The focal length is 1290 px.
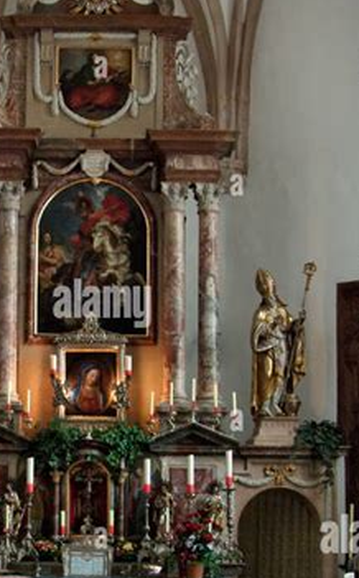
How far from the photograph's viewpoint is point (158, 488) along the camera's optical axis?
15002mm

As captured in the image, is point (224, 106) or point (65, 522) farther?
point (224, 106)

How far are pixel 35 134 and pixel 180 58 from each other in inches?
85.1

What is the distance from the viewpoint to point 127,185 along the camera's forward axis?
16.4 metres

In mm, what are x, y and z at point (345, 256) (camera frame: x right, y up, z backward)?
(2105, 415, -16597)

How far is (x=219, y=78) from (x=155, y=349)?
4361 millimetres

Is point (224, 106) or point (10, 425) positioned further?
point (224, 106)

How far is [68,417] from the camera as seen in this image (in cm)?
1546

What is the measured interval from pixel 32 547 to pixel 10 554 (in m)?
0.32

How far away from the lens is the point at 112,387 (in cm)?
1562

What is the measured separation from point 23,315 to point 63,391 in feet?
3.94

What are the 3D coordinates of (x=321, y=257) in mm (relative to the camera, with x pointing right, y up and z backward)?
(1846, 402, -16895)

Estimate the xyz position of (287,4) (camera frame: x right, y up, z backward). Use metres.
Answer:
(1.48, 3.92, -18.05)

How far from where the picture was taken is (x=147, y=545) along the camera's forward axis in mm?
14329

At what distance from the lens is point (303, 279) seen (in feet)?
55.9

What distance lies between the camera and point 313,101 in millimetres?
17486

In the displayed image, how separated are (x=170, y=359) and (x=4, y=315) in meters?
2.12

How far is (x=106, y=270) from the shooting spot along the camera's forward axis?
16.1 meters

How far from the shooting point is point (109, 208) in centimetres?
1638

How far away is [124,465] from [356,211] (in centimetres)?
450
